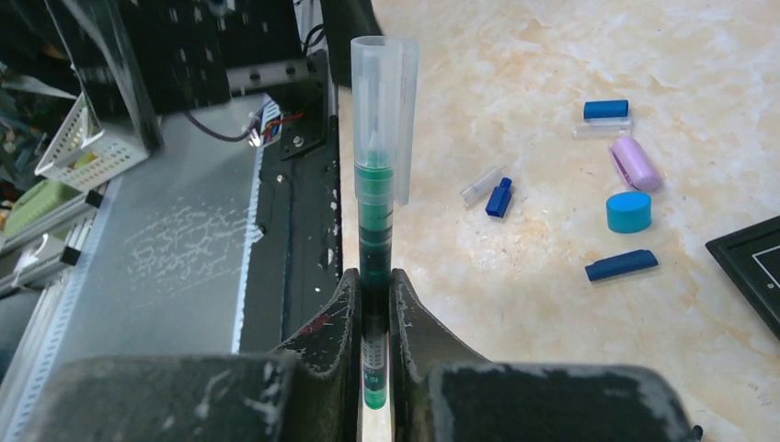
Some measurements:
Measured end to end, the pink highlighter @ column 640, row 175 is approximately 4 centimetres.
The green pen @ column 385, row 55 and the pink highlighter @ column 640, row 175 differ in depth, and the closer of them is the green pen.
